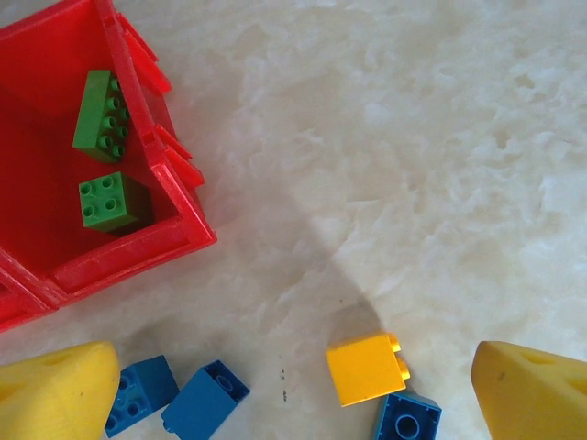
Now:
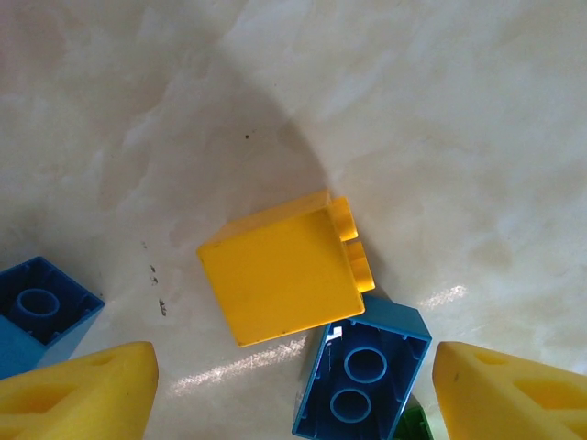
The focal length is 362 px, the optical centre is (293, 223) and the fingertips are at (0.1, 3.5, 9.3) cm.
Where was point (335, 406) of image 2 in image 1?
out of view
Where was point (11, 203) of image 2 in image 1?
[210, 328]
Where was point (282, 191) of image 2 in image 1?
[357, 329]
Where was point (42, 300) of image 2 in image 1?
[224, 382]
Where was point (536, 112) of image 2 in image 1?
[482, 295]
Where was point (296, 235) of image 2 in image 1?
[372, 346]
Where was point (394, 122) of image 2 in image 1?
[413, 297]
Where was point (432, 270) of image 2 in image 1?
[440, 378]
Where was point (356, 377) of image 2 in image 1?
[402, 434]
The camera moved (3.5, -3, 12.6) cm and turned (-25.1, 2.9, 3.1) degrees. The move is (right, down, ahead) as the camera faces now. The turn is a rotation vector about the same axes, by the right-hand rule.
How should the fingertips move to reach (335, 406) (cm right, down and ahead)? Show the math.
In image 1: out of view, so can't triangulate
Depth by eye ≈ 11.9 cm
Right of the camera = (x - centre x) × depth / focal length = (335 - 293) × 11.9 / 362 = 1.4 cm
Down from the camera = (y - centre y) × depth / focal length = (406 - 223) × 11.9 / 362 = 6.0 cm
Offset = (right, down, depth) - fingertips = (1.4, 6.0, 11.9) - (0.1, 3.5, 9.3) = (1.3, 2.5, 2.6) cm
Would closing now pinch that exact spot? no
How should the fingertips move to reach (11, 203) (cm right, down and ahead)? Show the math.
In image 1: (210, 328)
Lens distortion: small
Without the rotation = (210, 328) rotated by (25.1, -2.9, -3.1) degrees = (195, 171)
Disparity in x = 195 - 11 = 184 px
Pixels from centre = 195 - 293 = -98 px
Depth = (focal length × move right - pixels from centre × move ahead) / disparity = (362 × 3.5 - (-98) × 12.6) / 184 = (1267 - (-1234.8)) / 184 = 2501.8 / 184 = 13.6 cm
Right of the camera ≈ -10.8 cm
Down from the camera ≈ -0.8 cm
Offset = (right, down, depth) - fingertips = (-10.8, -0.8, 13.6) - (0.1, 3.5, 9.3) = (-10.9, -4.3, 4.3) cm
Would closing now pinch that exact spot? no
